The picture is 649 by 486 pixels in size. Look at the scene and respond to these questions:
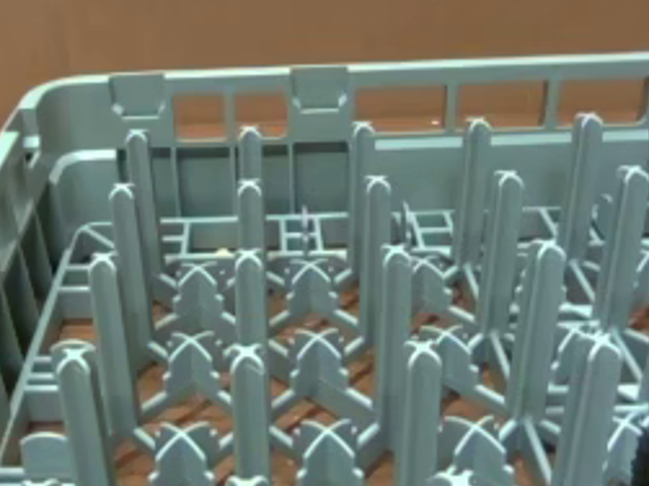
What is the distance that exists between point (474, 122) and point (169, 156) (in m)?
0.160

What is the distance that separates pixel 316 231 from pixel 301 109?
0.069m

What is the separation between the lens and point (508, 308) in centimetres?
40.3

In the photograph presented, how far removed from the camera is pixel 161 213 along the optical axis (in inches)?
18.12

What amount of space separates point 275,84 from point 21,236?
0.149 m

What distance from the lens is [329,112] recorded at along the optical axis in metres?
0.442

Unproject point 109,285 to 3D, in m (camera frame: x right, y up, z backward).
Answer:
(-0.079, -0.015, -0.304)

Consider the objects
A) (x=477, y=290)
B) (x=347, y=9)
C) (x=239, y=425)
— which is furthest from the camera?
(x=347, y=9)

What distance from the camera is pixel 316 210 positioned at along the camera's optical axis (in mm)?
470

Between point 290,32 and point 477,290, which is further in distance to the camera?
point 290,32

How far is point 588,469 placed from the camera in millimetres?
293

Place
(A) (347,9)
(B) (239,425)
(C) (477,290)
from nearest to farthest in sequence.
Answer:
(B) (239,425), (C) (477,290), (A) (347,9)

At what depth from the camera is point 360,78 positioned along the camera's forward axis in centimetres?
43.0

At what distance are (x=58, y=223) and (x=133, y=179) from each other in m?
0.047

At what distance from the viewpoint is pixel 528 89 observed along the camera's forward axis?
503 millimetres

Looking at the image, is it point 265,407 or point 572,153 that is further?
point 572,153

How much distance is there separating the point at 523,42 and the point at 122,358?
0.412m

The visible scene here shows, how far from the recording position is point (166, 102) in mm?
429

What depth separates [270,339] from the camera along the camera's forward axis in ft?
1.317

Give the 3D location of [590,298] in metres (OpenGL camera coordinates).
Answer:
(0.128, -0.026, -0.430)

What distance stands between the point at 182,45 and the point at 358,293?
0.830 feet

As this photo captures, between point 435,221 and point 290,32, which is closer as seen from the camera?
point 435,221

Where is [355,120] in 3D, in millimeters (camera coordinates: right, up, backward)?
(17, 70, -473)
